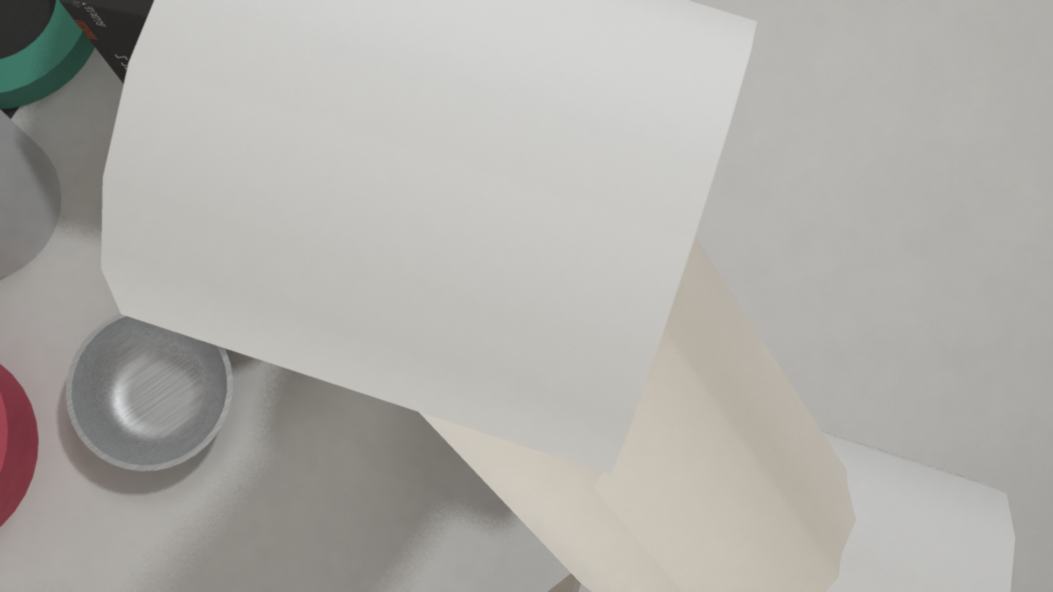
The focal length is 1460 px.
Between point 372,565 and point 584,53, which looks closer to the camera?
point 584,53

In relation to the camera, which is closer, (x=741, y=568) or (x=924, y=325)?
(x=741, y=568)

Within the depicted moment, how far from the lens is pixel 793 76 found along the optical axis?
2.702 ft

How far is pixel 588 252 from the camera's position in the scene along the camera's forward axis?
11.20 inches

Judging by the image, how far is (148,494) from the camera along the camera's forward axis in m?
0.775

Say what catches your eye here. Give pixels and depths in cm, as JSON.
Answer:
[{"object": "bowl", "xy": [147, 394], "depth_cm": 78.1}]

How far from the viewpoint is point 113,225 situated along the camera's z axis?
0.301 meters

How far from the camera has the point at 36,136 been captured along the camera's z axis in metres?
0.815

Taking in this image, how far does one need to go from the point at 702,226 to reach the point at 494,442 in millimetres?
474

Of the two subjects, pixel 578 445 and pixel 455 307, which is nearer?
pixel 455 307

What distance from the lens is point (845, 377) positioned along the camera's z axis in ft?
2.587

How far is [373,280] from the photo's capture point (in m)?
0.293

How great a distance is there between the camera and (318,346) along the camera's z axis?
1.018ft

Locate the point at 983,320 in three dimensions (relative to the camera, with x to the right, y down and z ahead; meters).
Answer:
(0.249, 0.013, 0.795)

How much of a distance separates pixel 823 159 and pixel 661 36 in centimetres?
53.3

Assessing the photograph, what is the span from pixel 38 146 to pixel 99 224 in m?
0.053

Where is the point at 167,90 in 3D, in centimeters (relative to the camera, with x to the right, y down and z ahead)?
(-7.1, -4.1, 28.9)

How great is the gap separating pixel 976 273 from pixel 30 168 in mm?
509
